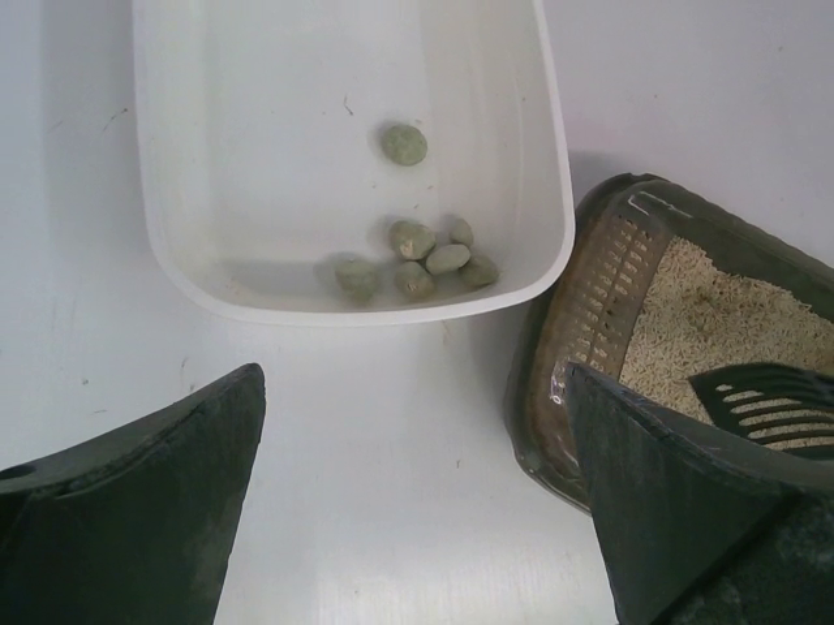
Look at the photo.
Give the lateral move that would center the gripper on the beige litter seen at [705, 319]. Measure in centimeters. Right by 25.1 centimeters
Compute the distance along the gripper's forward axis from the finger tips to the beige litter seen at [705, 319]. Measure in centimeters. About 19.4 centimeters
